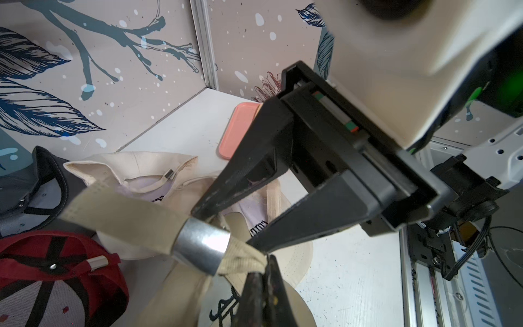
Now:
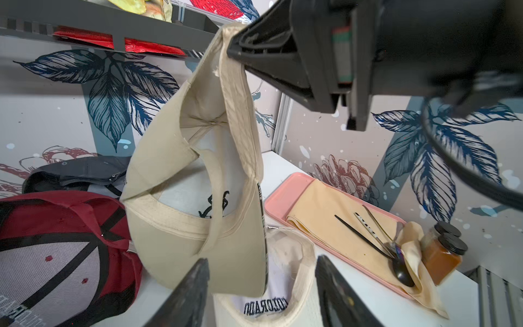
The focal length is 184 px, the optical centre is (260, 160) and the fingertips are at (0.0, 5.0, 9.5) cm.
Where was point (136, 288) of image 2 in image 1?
[124, 290]
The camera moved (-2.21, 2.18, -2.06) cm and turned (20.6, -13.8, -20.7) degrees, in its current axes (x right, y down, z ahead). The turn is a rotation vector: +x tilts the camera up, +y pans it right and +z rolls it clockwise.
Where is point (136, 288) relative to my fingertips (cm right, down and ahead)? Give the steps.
Same point in image 1: (124, 290)
Lens distortion: small, but non-square pixels can throw off triangulation
Depth ≈ 26.0 cm
Right of the camera ≈ -17.5 cm
Down from the camera ≈ 17.0 cm
From the fingertips = (right, down, depth) − fingertips = (-17.5, 17.0, 26.0) − (0.0, 5.0, 9.5) = (-17.5, 12.0, 16.5) cm
Between the fingers? no
